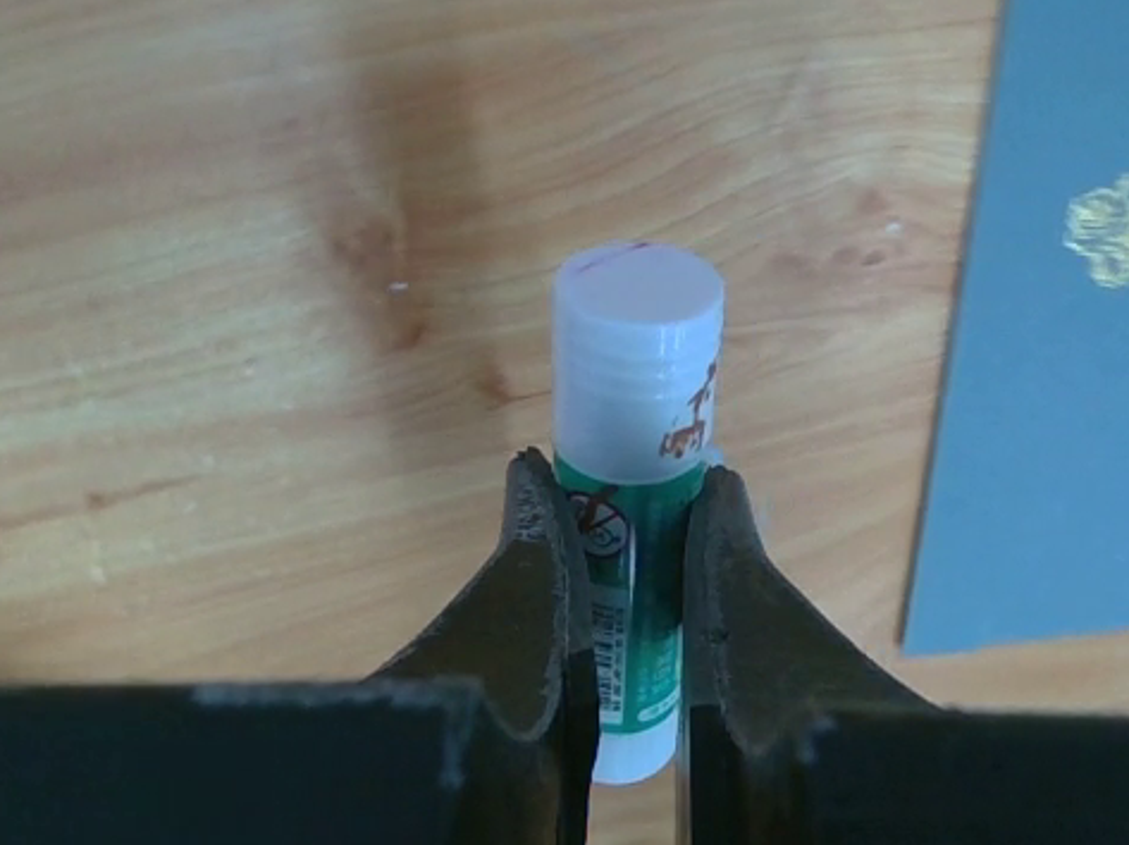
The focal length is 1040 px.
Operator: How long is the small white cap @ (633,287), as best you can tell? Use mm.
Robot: 28 mm
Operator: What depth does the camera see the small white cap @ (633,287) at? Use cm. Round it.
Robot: 11 cm
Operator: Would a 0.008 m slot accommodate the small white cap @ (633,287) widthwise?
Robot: No
